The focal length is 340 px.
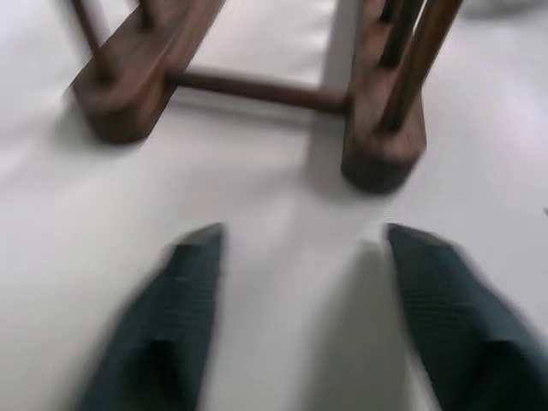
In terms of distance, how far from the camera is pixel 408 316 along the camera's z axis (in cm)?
8.9

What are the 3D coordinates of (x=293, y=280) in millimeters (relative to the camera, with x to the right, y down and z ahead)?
(6, 22, 98)

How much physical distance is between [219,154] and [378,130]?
55 millimetres

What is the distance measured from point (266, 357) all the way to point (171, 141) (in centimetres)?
8.2

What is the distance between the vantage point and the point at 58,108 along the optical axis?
0.430 feet

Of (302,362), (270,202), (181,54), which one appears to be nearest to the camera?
(302,362)

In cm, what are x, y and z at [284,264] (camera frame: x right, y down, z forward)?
(0.3, 1.7, 10.1)

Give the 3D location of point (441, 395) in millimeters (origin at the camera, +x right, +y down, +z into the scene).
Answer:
(36, 40, 71)

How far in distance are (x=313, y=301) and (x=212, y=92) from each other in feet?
0.29

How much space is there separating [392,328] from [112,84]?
0.12m

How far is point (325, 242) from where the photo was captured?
0.348 feet

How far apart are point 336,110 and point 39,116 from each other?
0.372 feet

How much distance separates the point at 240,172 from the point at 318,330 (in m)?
0.06

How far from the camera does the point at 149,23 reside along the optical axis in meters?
0.14

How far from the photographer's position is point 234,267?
9.8cm

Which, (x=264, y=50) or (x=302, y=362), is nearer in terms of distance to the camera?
(x=302, y=362)

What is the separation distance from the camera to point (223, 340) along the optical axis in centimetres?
8.6

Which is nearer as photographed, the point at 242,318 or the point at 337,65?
the point at 242,318

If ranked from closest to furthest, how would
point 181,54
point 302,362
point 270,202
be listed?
point 302,362
point 270,202
point 181,54

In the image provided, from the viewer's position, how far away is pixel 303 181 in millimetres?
118

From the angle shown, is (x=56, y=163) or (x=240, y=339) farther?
(x=56, y=163)

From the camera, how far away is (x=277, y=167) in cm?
12.1

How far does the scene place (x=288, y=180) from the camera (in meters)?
0.12
